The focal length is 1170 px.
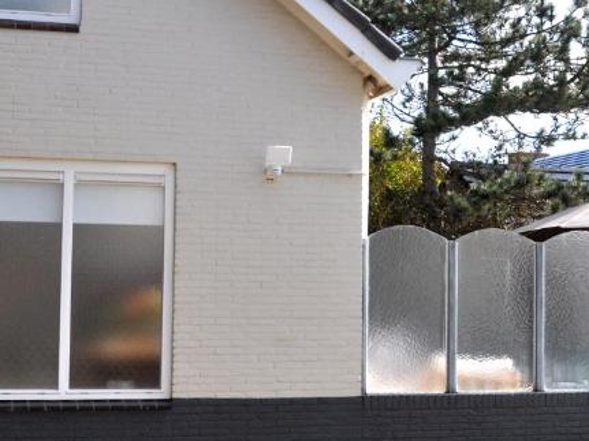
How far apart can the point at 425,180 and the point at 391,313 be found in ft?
30.4

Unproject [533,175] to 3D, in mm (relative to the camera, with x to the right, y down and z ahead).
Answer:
(3662, -693, 17937)

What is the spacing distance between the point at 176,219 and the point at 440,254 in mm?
2365

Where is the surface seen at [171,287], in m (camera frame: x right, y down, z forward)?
(-1.00, 0.54, 9.60)

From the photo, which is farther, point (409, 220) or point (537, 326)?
point (409, 220)

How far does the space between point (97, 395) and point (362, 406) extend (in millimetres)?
2193

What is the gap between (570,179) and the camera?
60.6 feet

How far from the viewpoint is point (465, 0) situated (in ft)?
60.9

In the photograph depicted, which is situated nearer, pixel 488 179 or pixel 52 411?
pixel 52 411

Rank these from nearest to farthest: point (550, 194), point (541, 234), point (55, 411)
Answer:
point (55, 411) < point (541, 234) < point (550, 194)

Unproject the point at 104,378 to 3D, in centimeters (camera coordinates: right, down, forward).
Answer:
(-153, 128, 954)

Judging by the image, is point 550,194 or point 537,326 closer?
point 537,326

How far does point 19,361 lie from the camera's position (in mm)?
9391

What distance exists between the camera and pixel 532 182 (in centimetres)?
1791

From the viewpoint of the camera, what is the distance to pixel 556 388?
413 inches

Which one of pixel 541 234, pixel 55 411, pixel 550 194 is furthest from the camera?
pixel 550 194

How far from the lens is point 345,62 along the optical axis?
9.90 metres

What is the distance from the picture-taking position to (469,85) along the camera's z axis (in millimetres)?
19352

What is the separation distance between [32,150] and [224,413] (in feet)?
8.61

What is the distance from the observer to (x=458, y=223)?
18324 millimetres

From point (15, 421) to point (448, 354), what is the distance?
3672mm

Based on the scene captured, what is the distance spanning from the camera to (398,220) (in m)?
19.8

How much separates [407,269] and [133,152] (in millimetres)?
2578
